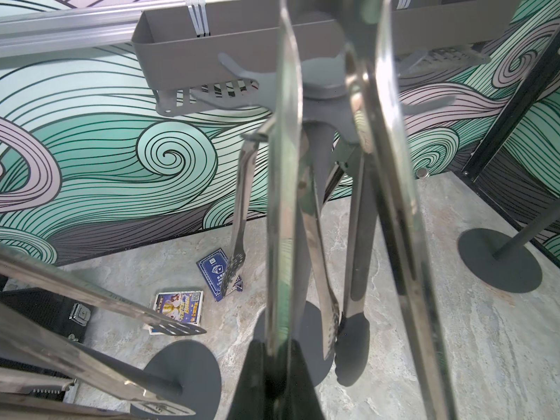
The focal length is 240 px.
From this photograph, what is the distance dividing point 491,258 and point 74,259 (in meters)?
0.921

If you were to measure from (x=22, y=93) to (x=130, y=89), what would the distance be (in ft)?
0.461

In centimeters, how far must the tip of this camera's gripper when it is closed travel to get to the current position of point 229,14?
33.8

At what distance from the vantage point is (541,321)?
42.4 centimetres

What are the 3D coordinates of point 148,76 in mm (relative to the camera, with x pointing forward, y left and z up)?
(211, 120, 114)

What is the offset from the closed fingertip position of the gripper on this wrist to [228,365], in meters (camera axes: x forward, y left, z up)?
(0.293, 0.083, -0.193)

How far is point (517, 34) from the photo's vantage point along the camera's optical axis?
45.9cm

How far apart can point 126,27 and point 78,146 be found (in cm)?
21.7

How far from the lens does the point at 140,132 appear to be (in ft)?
1.326

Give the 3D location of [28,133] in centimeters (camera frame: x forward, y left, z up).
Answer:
(35.4, 39.4, 11.2)

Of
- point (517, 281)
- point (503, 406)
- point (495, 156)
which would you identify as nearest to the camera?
point (503, 406)

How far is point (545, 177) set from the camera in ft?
1.800

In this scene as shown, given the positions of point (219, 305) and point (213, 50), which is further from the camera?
point (219, 305)

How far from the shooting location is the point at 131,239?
1.804 feet

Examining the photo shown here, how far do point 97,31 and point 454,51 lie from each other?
429 millimetres

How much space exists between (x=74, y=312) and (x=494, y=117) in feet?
3.186

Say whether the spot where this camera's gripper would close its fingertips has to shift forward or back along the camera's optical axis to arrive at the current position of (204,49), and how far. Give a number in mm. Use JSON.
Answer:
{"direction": "forward", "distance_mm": 113}

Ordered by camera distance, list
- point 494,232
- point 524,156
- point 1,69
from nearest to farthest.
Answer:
1. point 1,69
2. point 494,232
3. point 524,156

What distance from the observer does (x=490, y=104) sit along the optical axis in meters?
0.560

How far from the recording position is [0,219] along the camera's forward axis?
43.3 centimetres

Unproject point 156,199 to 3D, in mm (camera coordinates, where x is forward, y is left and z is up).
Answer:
(501, 270, 20)

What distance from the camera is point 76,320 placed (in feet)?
1.277

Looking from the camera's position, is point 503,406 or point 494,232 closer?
point 503,406

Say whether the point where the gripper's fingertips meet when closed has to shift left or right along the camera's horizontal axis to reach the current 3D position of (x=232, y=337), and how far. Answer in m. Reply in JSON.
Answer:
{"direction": "left", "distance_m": 0.082}

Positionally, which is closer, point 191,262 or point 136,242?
point 191,262

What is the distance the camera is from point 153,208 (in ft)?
1.685

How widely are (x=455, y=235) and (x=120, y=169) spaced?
2.344 feet
